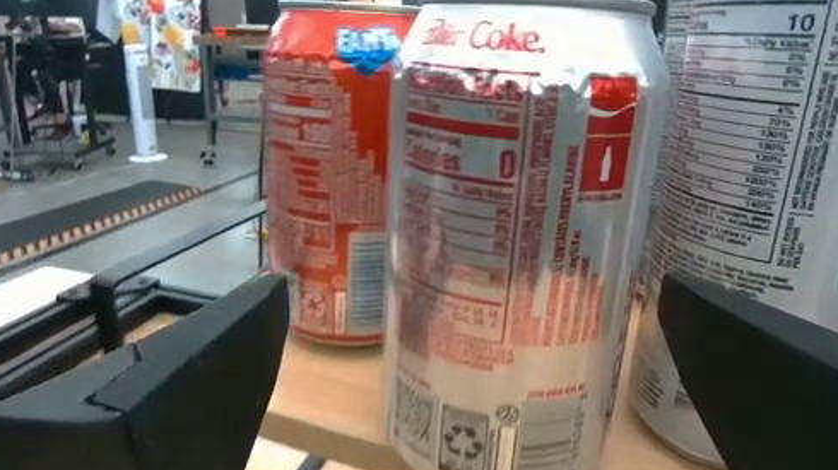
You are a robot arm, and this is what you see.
**Question:** If the two objects were slid sideways until they lined up along the camera's line of sight, which would be blocked from view, the red can @ (322, 170) or the silver Diet Coke can @ (519, 231)?
A) the red can
B) the silver Diet Coke can
**Answer:** A) the red can

**Question:** To bring the tall white can @ (792, 129) to the middle of the view, should the viewport pan right or left?
A) left
B) right
**Answer:** B) right

**Question:** On the horizontal interval spanning the centers of the tall white can @ (792, 129) and the red can @ (322, 170), which end, left or right, is the tall white can @ (792, 129) at?
A) left
B) right
**Answer:** B) right

**Question:** Calling sorted(objects, key=lambda o: o.y) on pixel coordinates with y pointing down, which is first, the tall white can @ (792, 129) or the silver Diet Coke can @ (519, 231)?
A) the tall white can
B) the silver Diet Coke can
**Answer:** A) the tall white can

**Question:** If the red can @ (322, 170) were turned to face the silver Diet Coke can @ (519, 231), would it be facing to the right or left in the photo?
A) left
B) right
**Answer:** B) right

